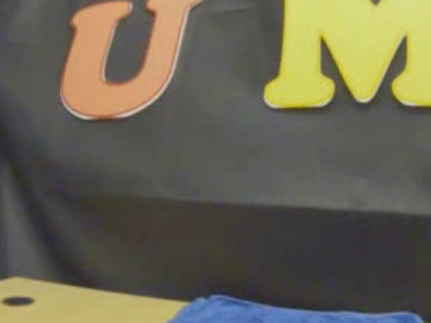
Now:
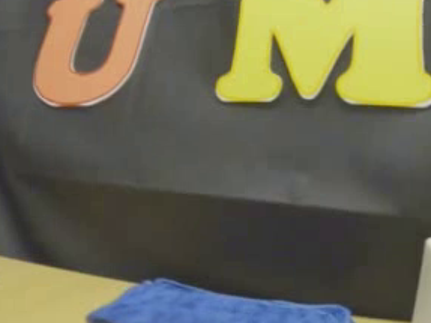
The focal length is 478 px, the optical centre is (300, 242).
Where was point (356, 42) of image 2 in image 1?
[409, 44]
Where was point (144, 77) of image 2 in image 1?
[184, 85]
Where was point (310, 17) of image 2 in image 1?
[359, 19]
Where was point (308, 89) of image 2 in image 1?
[363, 92]
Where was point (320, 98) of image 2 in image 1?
[376, 101]
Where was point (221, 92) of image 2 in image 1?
[270, 98]
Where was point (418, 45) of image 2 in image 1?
out of view
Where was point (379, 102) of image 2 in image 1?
out of view
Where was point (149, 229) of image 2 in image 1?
[199, 242]
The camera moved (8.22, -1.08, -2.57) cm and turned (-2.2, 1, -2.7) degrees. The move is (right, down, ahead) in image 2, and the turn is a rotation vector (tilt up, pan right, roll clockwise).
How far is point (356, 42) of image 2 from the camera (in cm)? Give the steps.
Match in image 1: (409, 44)
Lens distortion: too large to triangulate
Depth ≈ 66.7 cm
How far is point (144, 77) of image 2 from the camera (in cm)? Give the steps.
Match in image 1: (184, 85)
Lens distortion: too large to triangulate
Depth ≈ 79.2 cm
